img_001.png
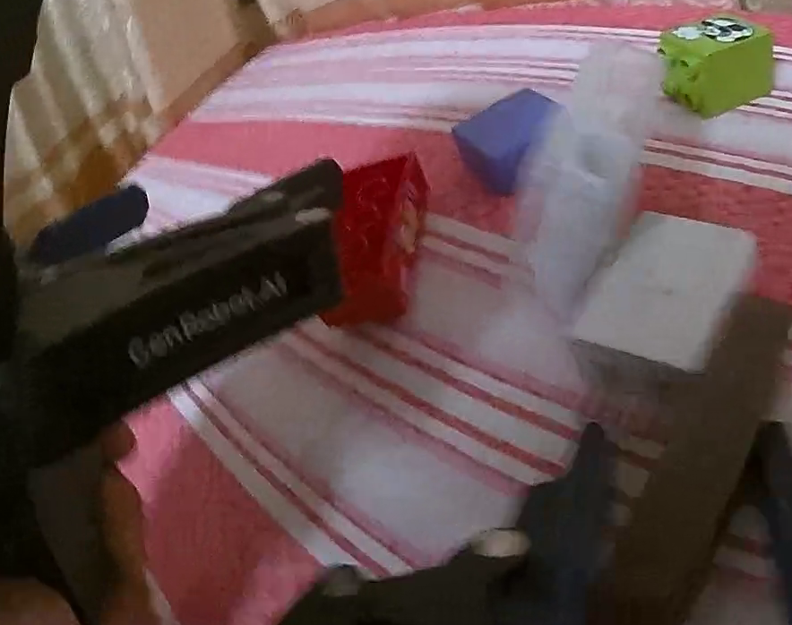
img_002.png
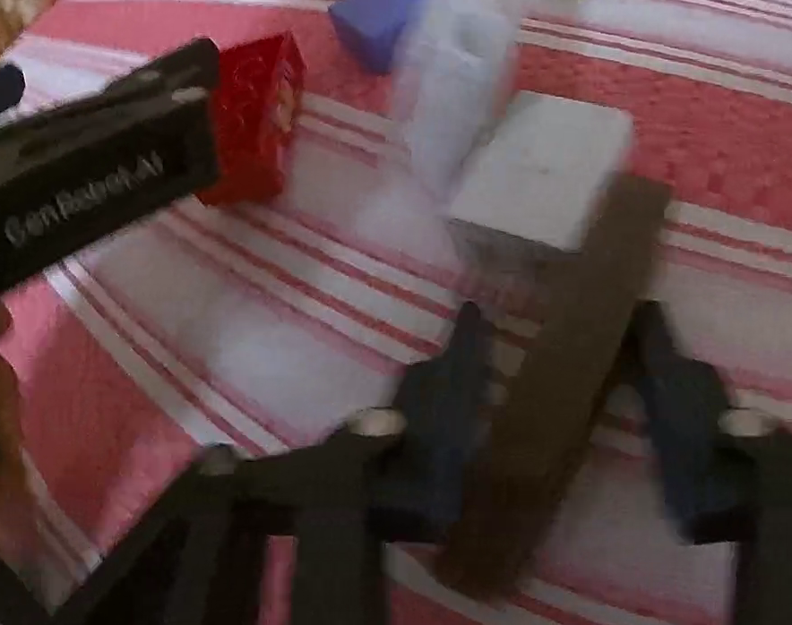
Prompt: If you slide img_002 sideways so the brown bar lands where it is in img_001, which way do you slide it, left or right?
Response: Right

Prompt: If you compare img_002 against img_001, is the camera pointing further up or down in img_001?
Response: Up

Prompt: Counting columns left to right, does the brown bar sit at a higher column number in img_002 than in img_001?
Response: No

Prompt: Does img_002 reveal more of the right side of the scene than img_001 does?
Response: Yes

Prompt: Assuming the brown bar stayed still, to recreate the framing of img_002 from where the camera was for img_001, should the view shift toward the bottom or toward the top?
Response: Toward the bottom

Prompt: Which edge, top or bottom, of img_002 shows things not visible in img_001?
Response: Bottom

